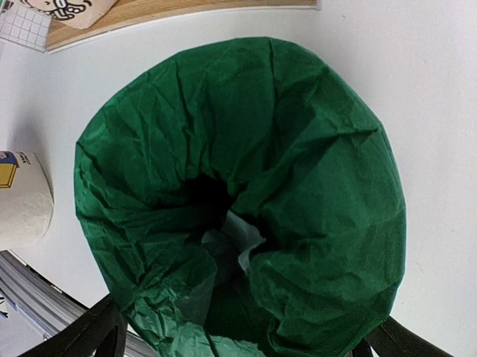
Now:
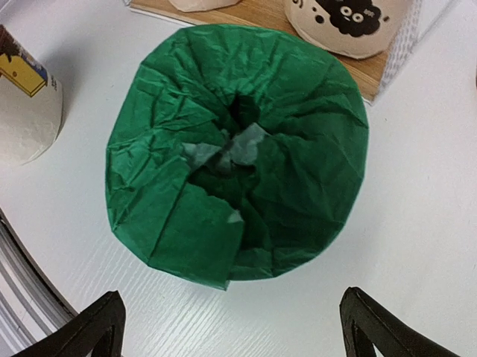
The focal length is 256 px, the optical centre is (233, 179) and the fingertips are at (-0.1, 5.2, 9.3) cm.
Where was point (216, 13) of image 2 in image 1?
[114, 9]
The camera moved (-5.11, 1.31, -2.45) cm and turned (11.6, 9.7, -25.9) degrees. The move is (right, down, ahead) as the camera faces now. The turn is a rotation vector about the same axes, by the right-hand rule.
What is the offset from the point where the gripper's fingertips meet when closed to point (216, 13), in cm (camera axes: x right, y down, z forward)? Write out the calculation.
Same point in image 1: (114, 9)
Lens distortion: large, but it mostly cancels out here
Corrected for the turn = (114, 9) rotated by (-11.6, -9.7, 25.9) degrees = (151, 26)
Shift in x = 151 − 216 = -65 px
Pixels from centre = 151 − 233 = -82 px
Depth = (focal length × move right − pixels from centre × move ahead) / shift = (256 × (-5.11) − (-82) × (-2.45)) / (-65) = (-1308.16 − 200.9) / (-65) = -1509.06 / (-65) = 23.2 cm
Right of the camera ≈ -1.8 cm
Down from the camera ≈ -17.5 cm
Offset = (right, down, depth) − fingertips = (-1.8, -17.5, 23.2) − (-0.1, 5.2, 9.3) = (-1.7, -22.7, 13.9) cm
Between the fingers? no
